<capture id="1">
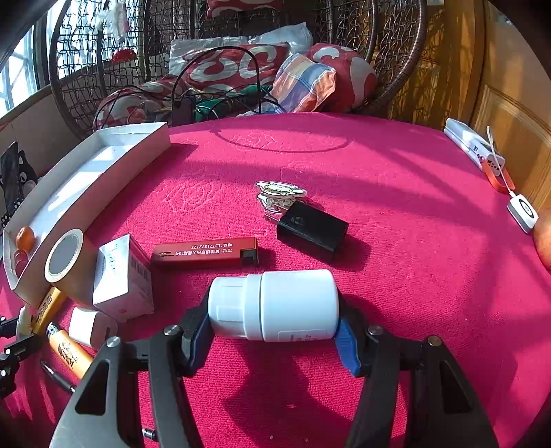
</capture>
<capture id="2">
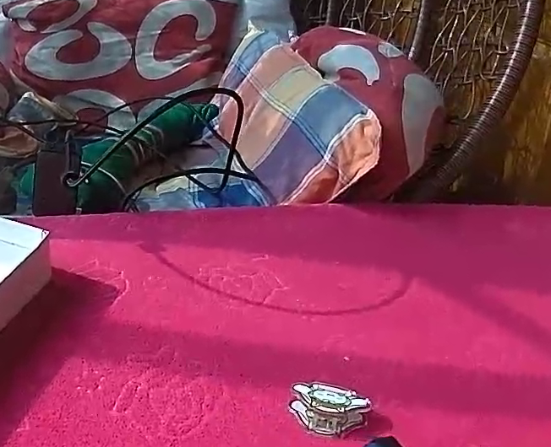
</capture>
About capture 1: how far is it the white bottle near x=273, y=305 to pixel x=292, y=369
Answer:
About 1.7 inches
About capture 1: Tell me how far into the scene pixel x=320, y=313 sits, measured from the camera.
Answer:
About 3.4 inches
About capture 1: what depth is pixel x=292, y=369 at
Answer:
About 3.8 inches
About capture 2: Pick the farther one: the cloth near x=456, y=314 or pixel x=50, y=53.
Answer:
Pixel x=50, y=53
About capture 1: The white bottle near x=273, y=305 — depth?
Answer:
About 3.4 inches
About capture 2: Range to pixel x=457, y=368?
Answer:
About 12.2 inches
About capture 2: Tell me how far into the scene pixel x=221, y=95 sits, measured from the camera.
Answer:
About 28.2 inches
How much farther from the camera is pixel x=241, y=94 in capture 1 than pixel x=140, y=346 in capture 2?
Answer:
6.6 inches
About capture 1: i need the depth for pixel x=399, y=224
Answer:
About 6.1 inches
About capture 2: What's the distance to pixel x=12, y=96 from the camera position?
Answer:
About 26.4 inches
